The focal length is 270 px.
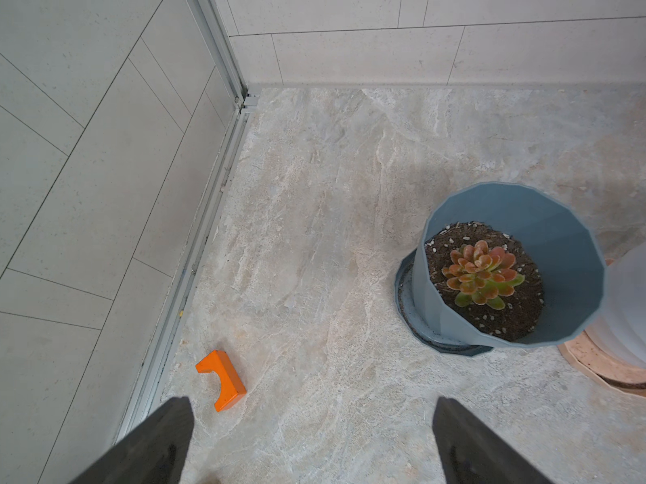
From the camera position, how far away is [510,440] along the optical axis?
0.927 ft

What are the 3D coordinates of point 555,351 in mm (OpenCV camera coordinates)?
(261, 116, 310)

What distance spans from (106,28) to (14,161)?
180mm

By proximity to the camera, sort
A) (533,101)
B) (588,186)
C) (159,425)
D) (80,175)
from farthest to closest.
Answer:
1. (533,101)
2. (588,186)
3. (80,175)
4. (159,425)

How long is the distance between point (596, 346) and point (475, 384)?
0.130 m

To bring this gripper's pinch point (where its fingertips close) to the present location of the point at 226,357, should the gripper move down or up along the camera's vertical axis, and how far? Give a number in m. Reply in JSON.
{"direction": "down", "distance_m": 0.082}

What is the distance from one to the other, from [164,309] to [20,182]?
22.6 cm

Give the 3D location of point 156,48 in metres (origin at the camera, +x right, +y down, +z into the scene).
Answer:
(-0.234, -0.254, 0.381)

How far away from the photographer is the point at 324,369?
0.326 metres

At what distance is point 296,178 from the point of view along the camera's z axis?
0.440 metres

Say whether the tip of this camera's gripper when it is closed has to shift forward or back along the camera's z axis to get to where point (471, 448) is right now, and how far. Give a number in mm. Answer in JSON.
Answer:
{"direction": "back", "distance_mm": 19}

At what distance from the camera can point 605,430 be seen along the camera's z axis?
27.9 cm

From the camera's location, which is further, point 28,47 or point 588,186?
point 588,186

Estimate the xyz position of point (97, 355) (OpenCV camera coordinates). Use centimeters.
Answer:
(-28.6, 13.5, 32.4)

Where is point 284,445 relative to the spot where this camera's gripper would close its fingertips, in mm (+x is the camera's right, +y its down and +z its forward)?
(-41, 163, 205)

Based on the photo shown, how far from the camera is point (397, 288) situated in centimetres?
34.8

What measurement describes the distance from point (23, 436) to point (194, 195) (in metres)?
0.352

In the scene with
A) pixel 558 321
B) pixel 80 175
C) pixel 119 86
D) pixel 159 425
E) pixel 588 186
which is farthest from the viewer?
pixel 588 186

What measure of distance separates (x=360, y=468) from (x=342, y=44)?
57.7 centimetres

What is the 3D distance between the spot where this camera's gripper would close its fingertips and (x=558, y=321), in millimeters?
245

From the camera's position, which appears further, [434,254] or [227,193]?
[227,193]

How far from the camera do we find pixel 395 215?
0.396 m

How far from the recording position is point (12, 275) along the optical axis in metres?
0.240

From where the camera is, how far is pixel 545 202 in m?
0.253

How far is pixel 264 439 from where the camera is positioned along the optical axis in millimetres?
302

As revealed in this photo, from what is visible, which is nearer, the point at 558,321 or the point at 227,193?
the point at 558,321

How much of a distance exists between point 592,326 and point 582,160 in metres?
0.233
